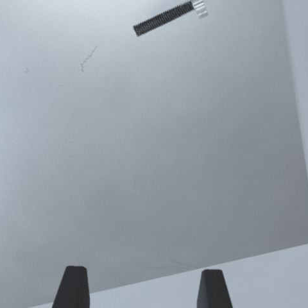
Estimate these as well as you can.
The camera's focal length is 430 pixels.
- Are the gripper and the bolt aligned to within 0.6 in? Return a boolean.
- False
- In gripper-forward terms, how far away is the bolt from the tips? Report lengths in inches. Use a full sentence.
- Looking down the gripper's axis, the fingertips are behind the bolt by 4.0 in.
